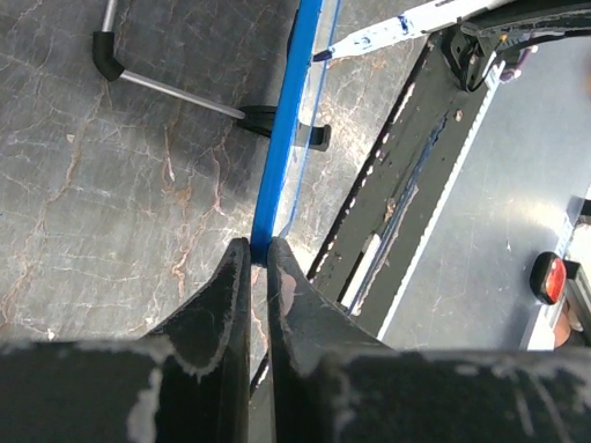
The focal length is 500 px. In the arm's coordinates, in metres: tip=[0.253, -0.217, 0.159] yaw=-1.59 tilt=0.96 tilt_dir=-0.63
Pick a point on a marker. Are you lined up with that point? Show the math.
Marker: at (433, 16)
Spot straight below the gripper: (81, 190)
Gap right in the image ~ 0.064 m
Gap up in the image ~ 0.072 m
Image right, in the arm's axes = (cos(yaw), sin(yaw)) = (cos(-1.59), sin(-1.59)) = (-0.019, -1.000)
Image up, in the arm's axes = (-sin(yaw), cos(yaw)) = (1.000, -0.019)
Move = gap right * image right + gap up * image up = 0.064 * (-0.019, -1.000) + 0.072 * (1.000, -0.019) = (0.071, -0.065) m
New position = tip + move = (0.253, -0.217) + (0.071, -0.065) = (0.324, -0.282) m
Length of the move = sqrt(0.071**2 + (-0.065)**2) = 0.096 m
Lined up (within 0.02 m)? 0.096 >= 0.02, so no
